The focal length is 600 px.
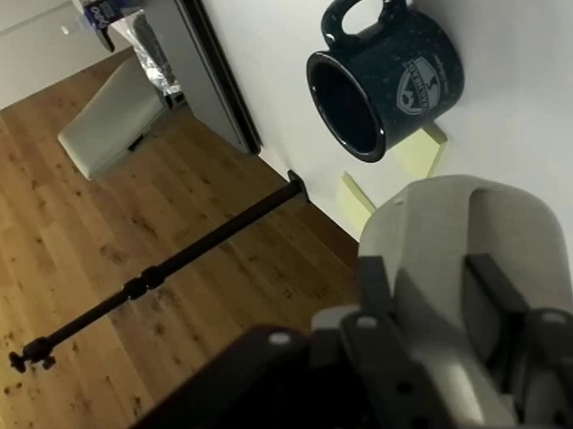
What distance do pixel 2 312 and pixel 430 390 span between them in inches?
96.73

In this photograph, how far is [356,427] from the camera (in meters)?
0.119

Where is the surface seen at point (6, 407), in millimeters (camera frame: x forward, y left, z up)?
(1952, 879, -610)

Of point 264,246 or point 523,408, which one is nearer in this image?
point 523,408

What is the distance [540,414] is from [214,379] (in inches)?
2.31

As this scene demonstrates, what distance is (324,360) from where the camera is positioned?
12.1 cm

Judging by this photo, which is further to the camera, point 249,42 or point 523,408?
point 249,42

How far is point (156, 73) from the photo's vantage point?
4.337ft

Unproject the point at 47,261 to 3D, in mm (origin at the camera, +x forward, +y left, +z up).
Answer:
(2454, 946, -189)

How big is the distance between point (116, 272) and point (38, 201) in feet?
2.325

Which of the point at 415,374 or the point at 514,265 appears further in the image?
the point at 514,265

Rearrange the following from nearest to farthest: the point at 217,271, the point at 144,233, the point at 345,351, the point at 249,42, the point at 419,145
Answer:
1. the point at 345,351
2. the point at 419,145
3. the point at 249,42
4. the point at 217,271
5. the point at 144,233

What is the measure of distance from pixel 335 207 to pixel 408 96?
0.493 metres

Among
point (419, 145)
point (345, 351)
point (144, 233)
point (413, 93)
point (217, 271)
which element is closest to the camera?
point (345, 351)

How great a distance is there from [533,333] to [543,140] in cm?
36.7

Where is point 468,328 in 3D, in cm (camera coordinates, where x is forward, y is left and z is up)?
(15.2, -4.7, -2.9)

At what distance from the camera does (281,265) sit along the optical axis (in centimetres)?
220.3

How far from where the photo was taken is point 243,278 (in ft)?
7.165

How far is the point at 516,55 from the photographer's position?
420 mm

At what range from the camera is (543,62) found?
403mm

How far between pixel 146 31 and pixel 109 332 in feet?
3.870

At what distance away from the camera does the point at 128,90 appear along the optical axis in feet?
6.427

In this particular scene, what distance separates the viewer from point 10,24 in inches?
153.91
